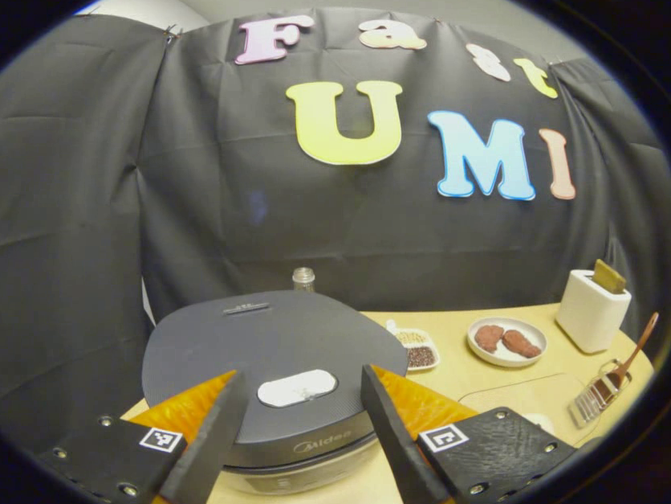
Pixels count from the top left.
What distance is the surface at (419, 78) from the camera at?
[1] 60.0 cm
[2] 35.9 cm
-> [1]
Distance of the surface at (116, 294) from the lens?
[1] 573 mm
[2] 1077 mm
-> [1]
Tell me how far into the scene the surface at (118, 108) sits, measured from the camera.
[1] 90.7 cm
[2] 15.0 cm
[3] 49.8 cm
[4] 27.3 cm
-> [3]
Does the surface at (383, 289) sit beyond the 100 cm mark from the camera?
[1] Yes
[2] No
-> [2]
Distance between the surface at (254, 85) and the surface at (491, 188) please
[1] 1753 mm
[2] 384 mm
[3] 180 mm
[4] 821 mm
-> [4]
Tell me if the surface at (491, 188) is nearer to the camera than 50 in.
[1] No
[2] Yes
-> [2]
